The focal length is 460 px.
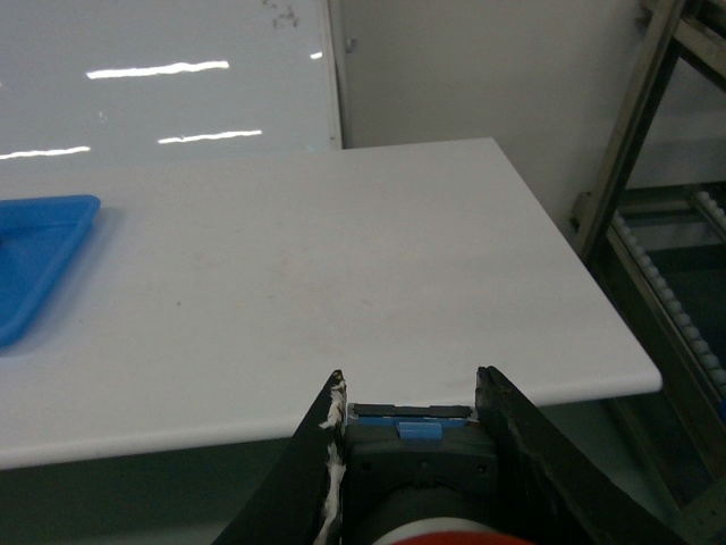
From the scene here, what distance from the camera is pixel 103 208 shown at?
2.139 feet

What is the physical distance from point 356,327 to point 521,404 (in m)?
0.400

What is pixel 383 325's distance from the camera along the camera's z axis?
479 mm

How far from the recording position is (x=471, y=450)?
0.083m

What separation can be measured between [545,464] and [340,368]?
0.379m

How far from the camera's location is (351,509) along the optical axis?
8.1 cm

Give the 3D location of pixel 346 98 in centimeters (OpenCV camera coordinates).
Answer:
(-4.5, -31.1, 76.0)

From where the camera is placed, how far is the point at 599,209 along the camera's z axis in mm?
1142

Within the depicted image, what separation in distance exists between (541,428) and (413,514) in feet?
0.084

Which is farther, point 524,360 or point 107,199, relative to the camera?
point 107,199

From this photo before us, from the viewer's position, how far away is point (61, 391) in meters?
0.430

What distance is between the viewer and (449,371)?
0.435 metres

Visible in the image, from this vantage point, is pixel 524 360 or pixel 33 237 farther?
pixel 33 237

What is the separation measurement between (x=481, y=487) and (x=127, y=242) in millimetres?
621

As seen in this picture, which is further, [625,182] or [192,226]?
[625,182]

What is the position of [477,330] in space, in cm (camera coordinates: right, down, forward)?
(10.7, 4.8, 47.2)

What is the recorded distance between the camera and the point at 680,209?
1.343 m
